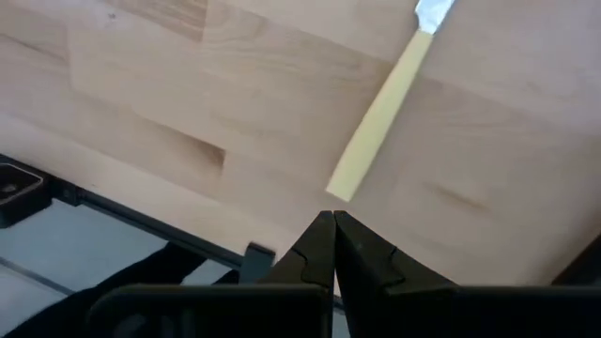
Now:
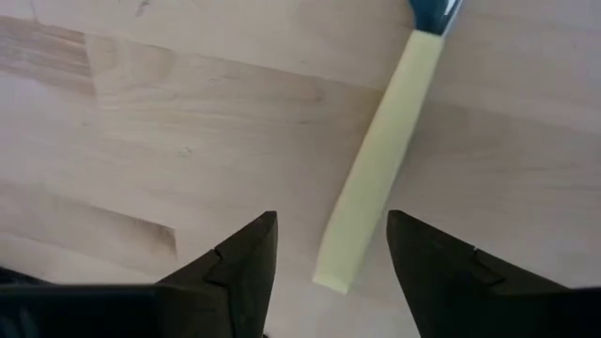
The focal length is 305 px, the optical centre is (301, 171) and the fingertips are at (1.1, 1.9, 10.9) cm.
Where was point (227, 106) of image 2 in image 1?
[295, 62]
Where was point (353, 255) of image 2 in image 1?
[357, 176]
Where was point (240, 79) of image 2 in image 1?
[309, 45]
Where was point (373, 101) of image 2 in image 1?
[386, 71]
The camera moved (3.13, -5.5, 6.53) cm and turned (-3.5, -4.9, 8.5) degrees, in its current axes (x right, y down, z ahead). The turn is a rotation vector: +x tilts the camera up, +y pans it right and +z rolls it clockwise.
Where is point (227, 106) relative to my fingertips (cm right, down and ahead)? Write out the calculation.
In image 1: (295, 62)
Lens distortion: small
With the camera's turn undone = (295, 62) rotated by (3.5, 4.9, -8.5) degrees = (303, 41)
Parallax in x = 303 − 227 = 76 px
Pixels from centre = 303 − 301 = 2 px
Depth = (focal length × move right − pixels from centre × move ahead) ÷ parallax = (305 × 3.13 − 2 × 6.53) ÷ 76 = (954.65 − 13.06) ÷ 76 = 941.59 ÷ 76 = 12.4 cm
Right of the camera = (x − centre x) × depth ÷ focal length = (227 − 301) × 12.4 ÷ 305 = -3.0 cm
Down from the camera = (y − centre y) × depth ÷ focal length = (106 − 171) × 12.4 ÷ 305 = -2.6 cm
From the fingertips = (right, down, depth) − fingertips = (-3.0, -2.6, 12.4) − (1.1, 1.9, 10.9) = (-4.1, -4.5, 1.5) cm
Between the fingers? no
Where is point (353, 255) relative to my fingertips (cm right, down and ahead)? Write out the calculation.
In image 1: (357, 176)
Lens distortion: small
With the camera's turn undone = (357, 176) rotated by (3.5, 4.9, -8.5) degrees = (383, 147)
Parallax in y = 147 − 255 = -108 px
Pixels from centre = 147 − 171 = -24 px
Depth = (focal length × move down − pixels from centre × move ahead) ÷ parallax = (305 × (-5.5) − (-24) × 6.53) ÷ (-108) = (-1677.5 − (-156.72)) ÷ (-108) = -1520.78 ÷ (-108) = 14.1 cm
Right of the camera = (x − centre x) × depth ÷ focal length = (353 − 301) × 14.1 ÷ 305 = 2.4 cm
Down from the camera = (y − centre y) × depth ÷ focal length = (255 − 171) × 14.1 ÷ 305 = 3.9 cm
From the fingertips = (right, down, depth) − fingertips = (2.4, 3.9, 14.1) − (1.1, 1.9, 10.9) = (1.3, 2.0, 3.2) cm
Between the fingers? no
